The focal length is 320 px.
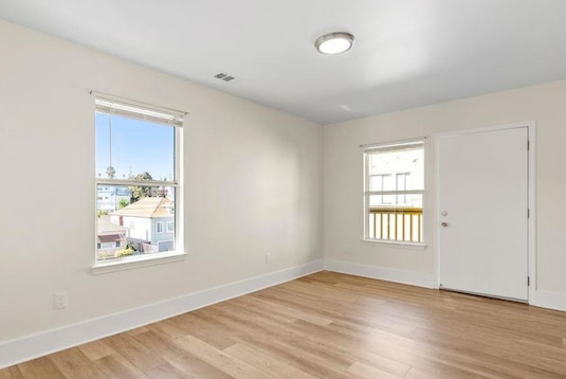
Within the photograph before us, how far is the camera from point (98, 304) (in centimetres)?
264

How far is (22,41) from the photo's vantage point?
91.1 inches

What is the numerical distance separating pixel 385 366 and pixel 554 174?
3.02 meters

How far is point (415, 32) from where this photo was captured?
258 cm

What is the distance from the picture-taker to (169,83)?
327 centimetres

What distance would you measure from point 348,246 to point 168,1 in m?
4.21

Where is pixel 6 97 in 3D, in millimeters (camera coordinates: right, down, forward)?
(-2016, -666, 2223)

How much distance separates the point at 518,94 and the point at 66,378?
5.17 m

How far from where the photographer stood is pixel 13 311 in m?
2.18

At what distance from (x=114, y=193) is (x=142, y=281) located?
879mm

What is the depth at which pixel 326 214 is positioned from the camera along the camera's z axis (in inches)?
218

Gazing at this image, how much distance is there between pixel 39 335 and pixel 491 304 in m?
4.50

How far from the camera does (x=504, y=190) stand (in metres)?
3.99

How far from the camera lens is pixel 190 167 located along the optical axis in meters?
3.43

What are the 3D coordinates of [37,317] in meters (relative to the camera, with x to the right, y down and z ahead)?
(-1.89, 0.98, 2.29)

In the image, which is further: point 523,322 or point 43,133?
point 523,322

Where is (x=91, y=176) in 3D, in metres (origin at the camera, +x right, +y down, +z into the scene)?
(-1.66, -0.11, 2.65)

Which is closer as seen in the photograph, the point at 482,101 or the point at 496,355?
the point at 496,355

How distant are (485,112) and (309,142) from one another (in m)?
2.36

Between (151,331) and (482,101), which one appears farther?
(482,101)

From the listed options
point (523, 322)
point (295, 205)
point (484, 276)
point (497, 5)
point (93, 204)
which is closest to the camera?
point (497, 5)

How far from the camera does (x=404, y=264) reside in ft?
15.3

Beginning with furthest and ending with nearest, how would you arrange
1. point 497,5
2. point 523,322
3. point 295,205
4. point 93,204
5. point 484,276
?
point 295,205
point 484,276
point 523,322
point 93,204
point 497,5
